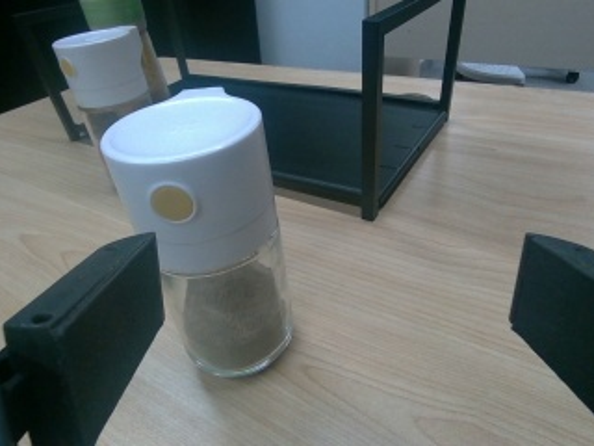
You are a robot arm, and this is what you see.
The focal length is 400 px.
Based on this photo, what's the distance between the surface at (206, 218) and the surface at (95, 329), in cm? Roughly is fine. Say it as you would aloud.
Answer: seven centimetres
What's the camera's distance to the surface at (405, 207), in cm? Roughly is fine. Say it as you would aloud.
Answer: thirty-one centimetres
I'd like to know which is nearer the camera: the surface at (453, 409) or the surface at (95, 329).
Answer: the surface at (95, 329)
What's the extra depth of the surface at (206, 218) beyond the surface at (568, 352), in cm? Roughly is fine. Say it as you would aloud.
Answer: six centimetres
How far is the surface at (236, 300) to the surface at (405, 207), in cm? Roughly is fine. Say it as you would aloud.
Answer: nineteen centimetres
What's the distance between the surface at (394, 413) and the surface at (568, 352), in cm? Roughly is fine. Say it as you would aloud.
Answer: twelve centimetres
